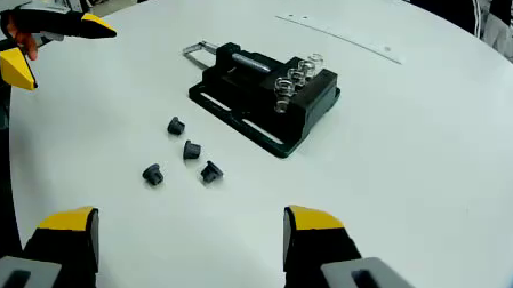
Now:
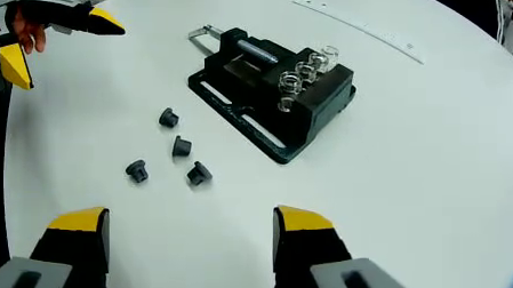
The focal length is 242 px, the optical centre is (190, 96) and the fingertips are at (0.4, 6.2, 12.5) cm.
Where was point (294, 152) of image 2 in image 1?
[292, 147]
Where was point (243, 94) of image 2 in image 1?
[241, 101]
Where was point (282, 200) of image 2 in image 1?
[289, 197]
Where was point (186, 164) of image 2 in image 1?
[197, 164]
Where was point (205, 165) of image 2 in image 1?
[215, 163]
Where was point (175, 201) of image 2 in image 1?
[189, 199]
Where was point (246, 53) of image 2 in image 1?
[240, 64]
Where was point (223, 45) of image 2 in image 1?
[219, 58]
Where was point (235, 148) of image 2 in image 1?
[239, 147]
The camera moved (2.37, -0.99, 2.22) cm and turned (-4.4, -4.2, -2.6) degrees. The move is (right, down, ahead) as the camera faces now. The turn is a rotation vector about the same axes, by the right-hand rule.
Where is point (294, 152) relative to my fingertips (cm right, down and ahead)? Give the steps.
Match in image 1: (292, 147)
Lens distortion: noticeable, but triangulation still works here
Without the rotation = (292, 147) rotated by (4.4, 4.2, 2.6) degrees = (310, 134)
Parallax in y = 134 - 152 = -18 px
Pixels from centre = 134 - 96 = 38 px
Depth = (focal length * move down - pixels from centre * move ahead) / parallax = (242 * (-0.99) - 38 * 2.22) / (-18) = (-239.58 - 84.36) / (-18) = -323.94 / (-18) = 18.0 cm
Right of the camera ≈ 8.4 cm
Down from the camera ≈ 4.6 cm
Offset = (right, down, depth) - fingertips = (8.4, 4.6, 18.0) - (0.4, 6.2, 12.5) = (8.0, -1.6, 5.5) cm
Between the fingers? no
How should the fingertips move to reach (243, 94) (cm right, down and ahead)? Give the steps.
Match in image 1: (241, 101)
Lens distortion: small
Without the rotation = (241, 101) rotated by (4.4, 4.2, 2.6) degrees = (260, 85)
Parallax in x = 260 - 243 = 17 px
Pixels from centre = 260 - 190 = 70 px
Depth = (focal length * move right - pixels from centre * move ahead) / parallax = (242 * 2.37 - 70 * 2.22) / 17 = (573.54 - 155.4) / 17 = 418.14 / 17 = 24.6 cm
Right of the camera = (x - centre x) * depth / focal length = (243 - 190) * 24.6 / 242 = 5.4 cm
Down from the camera = (y - centre y) * depth / focal length = (94 - 96) * 24.6 / 242 = -0.2 cm
Offset = (right, down, depth) - fingertips = (5.4, -0.2, 24.6) - (0.4, 6.2, 12.5) = (5.0, -6.4, 12.1) cm
Between the fingers? no
